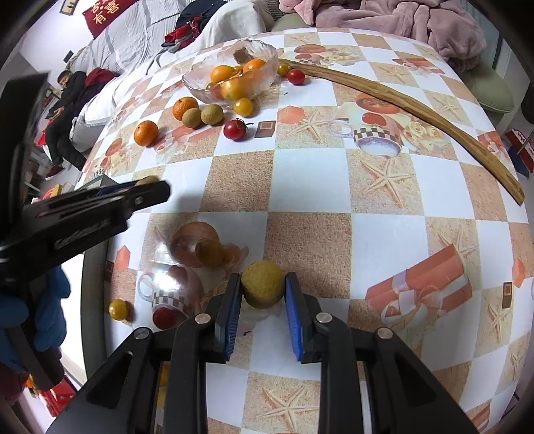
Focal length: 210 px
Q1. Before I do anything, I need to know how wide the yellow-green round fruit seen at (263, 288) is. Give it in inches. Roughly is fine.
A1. 1 inch

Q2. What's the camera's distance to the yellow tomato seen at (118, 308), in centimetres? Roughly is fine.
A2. 16 centimetres

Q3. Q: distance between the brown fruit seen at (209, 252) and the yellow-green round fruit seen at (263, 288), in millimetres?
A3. 62 millimetres

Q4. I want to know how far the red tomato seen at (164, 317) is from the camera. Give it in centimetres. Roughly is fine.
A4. 14 centimetres

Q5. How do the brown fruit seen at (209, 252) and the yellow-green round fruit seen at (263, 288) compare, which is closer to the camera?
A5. the yellow-green round fruit

